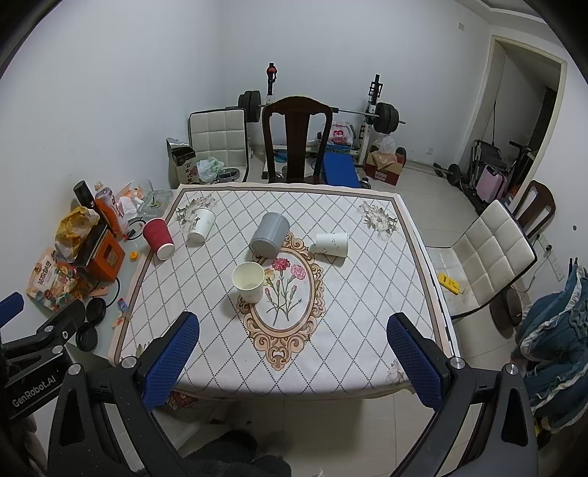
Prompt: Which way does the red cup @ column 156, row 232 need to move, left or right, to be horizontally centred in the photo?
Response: Right.

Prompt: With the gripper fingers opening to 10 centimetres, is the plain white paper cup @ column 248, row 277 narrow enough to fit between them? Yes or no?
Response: Yes.

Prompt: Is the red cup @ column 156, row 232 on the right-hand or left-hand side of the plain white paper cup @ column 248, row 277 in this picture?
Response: Left.

